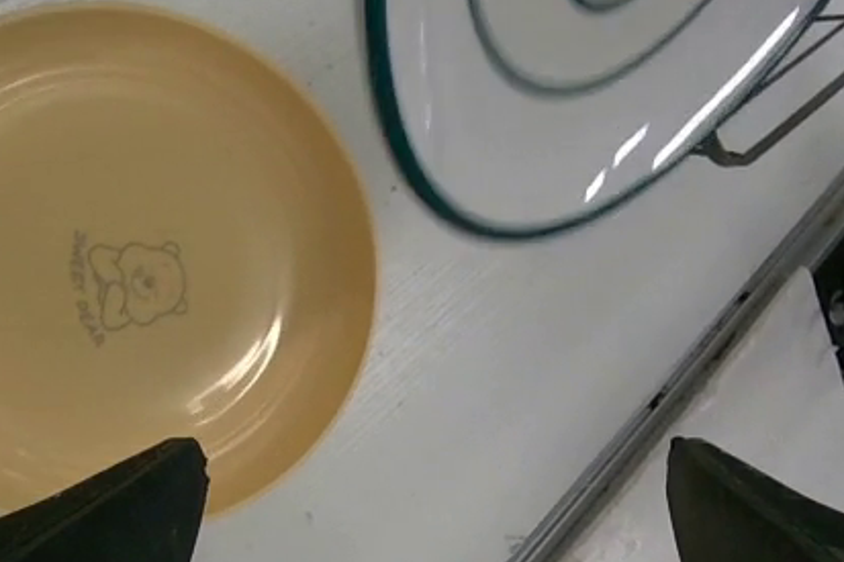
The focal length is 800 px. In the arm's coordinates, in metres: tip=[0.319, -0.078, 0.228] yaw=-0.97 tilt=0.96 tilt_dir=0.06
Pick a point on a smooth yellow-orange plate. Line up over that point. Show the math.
Smooth yellow-orange plate: at (99, 244)
Where the gripper would land: (132, 365)
Error right in the picture ≈ -0.010 m
Error up in the picture ≈ 0.048 m
Picture right, in the arm's axes = (cos(yaw), sin(yaw)) = (cos(-0.97), sin(-0.97)) = (0.565, -0.825)
Picture up, in the arm's axes = (-sin(yaw), cos(yaw)) = (0.825, 0.565)
Move = error right · picture right + error up · picture up = -0.010 · (0.565, -0.825) + 0.048 · (0.825, 0.565) = (0.034, 0.035) m
Target = tip + move = (0.319, -0.078) + (0.034, 0.035) = (0.353, -0.043) m
Distance to move = √(0.034² + 0.035²) = 0.049 m
Lined up already (within 0.02 m)? 0.049 ≥ 0.02, so no
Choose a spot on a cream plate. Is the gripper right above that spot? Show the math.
Cream plate: at (571, 21)
Where the gripper would land: (132, 365)
Error right in the picture ≈ 0.241 m
Error up in the picture ≈ 0.176 m
Picture right, in the arm's axes = (cos(yaw), sin(yaw)) = (cos(-0.97), sin(-0.97)) = (0.565, -0.825)
Picture up, in the arm's axes = (-sin(yaw), cos(yaw)) = (0.825, 0.565)
Move = error right · picture right + error up · picture up = 0.241 · (0.565, -0.825) + 0.176 · (0.825, 0.565) = (0.281, -0.099) m
Target = tip + move = (0.319, -0.078) + (0.281, -0.099) = (0.600, -0.177) m
Distance to move = √(0.281² + (-0.099)²) = 0.298 m
Lined up (within 0.02 m)? 0.298 ≥ 0.02, so no
